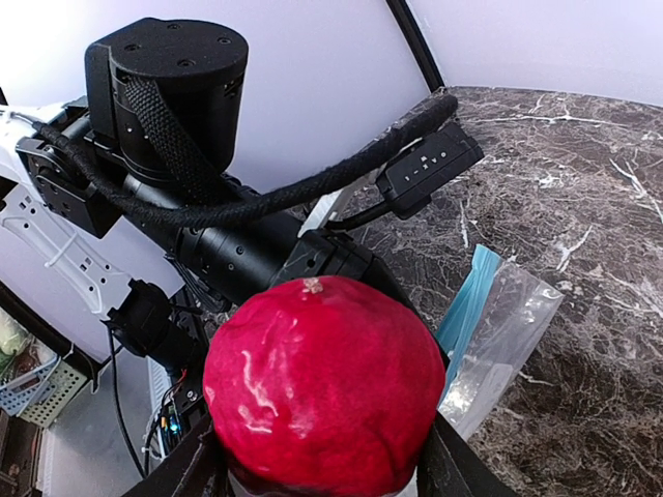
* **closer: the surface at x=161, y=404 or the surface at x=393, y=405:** surface at x=393, y=405
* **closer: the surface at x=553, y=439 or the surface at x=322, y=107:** surface at x=553, y=439
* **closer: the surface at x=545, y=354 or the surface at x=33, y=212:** surface at x=545, y=354
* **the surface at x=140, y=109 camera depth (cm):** 11.1
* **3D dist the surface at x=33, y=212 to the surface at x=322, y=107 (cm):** 55.5
